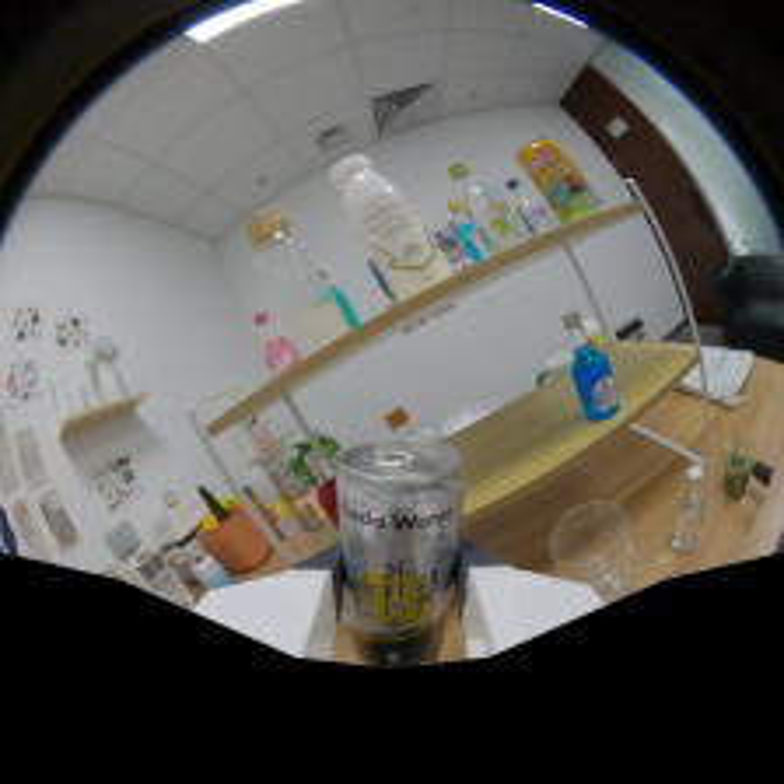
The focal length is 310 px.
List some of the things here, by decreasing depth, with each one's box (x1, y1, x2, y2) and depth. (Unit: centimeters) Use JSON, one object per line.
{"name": "orange-brown plant pot", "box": [196, 508, 273, 574], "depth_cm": 60.8}
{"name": "pink bottle", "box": [256, 312, 301, 374], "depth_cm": 34.7}
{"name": "small clear glass bottle", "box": [508, 178, 556, 234], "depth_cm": 28.8}
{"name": "small clear glass bottle", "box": [245, 210, 350, 357], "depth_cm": 22.9}
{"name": "blue liquid bottle", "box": [564, 312, 620, 420], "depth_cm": 22.1}
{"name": "white milk bottle", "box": [329, 154, 452, 301], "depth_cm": 20.8}
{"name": "yellow drink can", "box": [518, 136, 602, 224], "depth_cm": 19.2}

